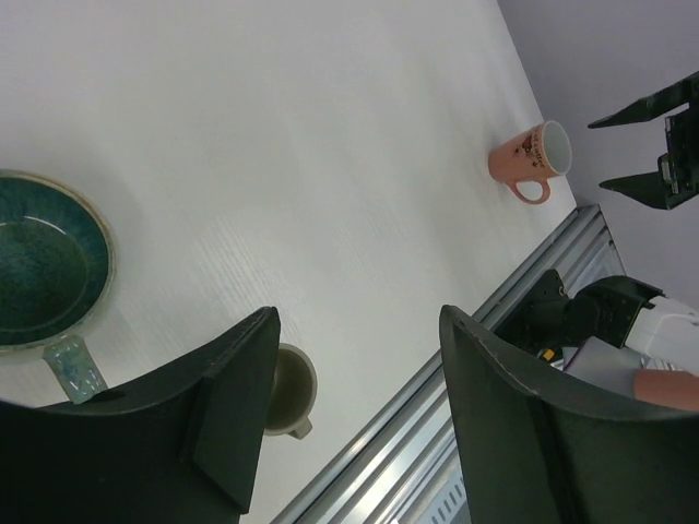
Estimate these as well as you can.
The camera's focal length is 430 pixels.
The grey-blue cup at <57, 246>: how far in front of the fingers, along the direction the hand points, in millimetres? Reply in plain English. Along the gripper's pointing direction, the grey-blue cup at <57, 246> lies ahead of the fingertips by 105 mm.
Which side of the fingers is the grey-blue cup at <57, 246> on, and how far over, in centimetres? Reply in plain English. The TCP must translate sideways to align with the grey-blue cup at <57, 246>, by 19.9 cm to the left.
